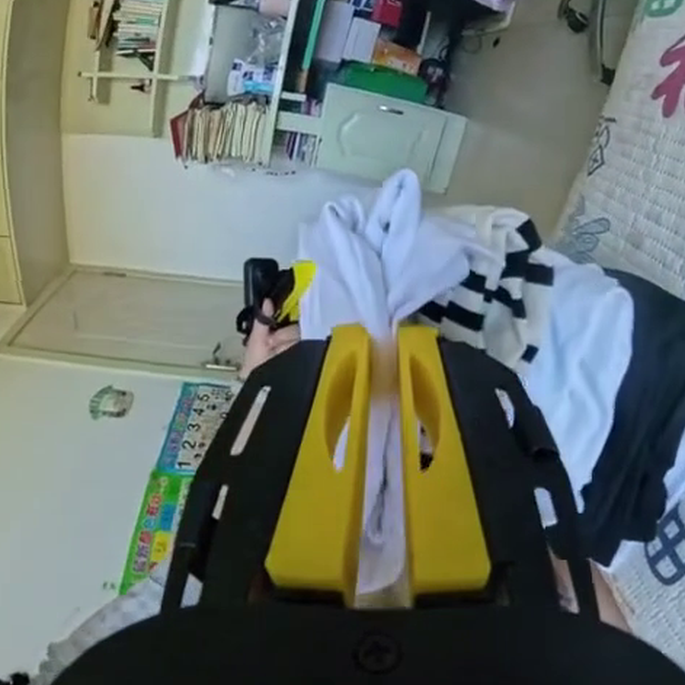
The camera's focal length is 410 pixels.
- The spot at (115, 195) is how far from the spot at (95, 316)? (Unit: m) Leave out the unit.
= 0.76
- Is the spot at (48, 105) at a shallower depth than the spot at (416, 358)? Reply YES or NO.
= NO
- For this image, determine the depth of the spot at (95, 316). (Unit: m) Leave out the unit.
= 2.08
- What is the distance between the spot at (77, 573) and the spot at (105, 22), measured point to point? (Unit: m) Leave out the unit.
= 2.42
